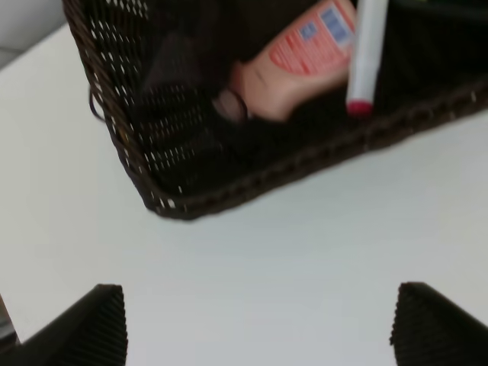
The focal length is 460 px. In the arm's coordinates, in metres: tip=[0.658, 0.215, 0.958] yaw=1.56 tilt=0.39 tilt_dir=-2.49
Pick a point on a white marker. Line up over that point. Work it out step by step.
White marker: at (367, 49)
Going straight down, the gripper lands at: (326, 194)
Offset right in the picture ≈ 0.027 m
Offset up in the picture ≈ 0.091 m
Picture right, in the arm's axes = (cos(yaw), sin(yaw)) = (cos(1.56), sin(1.56)) = (0.011, 1.000)
Picture up, in the arm's axes = (-sin(yaw), cos(yaw)) = (-1.000, 0.011)
Move = offset right · picture right + offset up · picture up = 0.027 · (0.011, 1.000) + 0.091 · (-1.000, 0.011) = (-0.091, 0.028) m
Goal = tip + move = (0.658, 0.215) + (-0.091, 0.028) = (0.567, 0.243) m
Length of the move = √((-0.091)² + 0.028²) = 0.095 m
Lined up to begin with (within 0.02 m)? 0.095 ≥ 0.02, so no
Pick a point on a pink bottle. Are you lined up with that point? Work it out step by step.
Pink bottle: at (300, 59)
Going straight down, the gripper lands at: (326, 194)
Offset right in the picture ≈ -0.014 m
Offset up in the picture ≈ 0.092 m
Picture right, in the arm's axes = (cos(yaw), sin(yaw)) = (cos(1.56), sin(1.56)) = (0.011, 1.000)
Picture up, in the arm's axes = (-sin(yaw), cos(yaw)) = (-1.000, 0.011)
Move = offset right · picture right + offset up · picture up = -0.014 · (0.011, 1.000) + 0.092 · (-1.000, 0.011) = (-0.092, -0.013) m
Goal = tip + move = (0.658, 0.215) + (-0.092, -0.013) = (0.566, 0.202) m
Length of the move = √((-0.092)² + (-0.013)²) = 0.093 m
Lined up (within 0.02 m)? 0.093 ≥ 0.02, so no
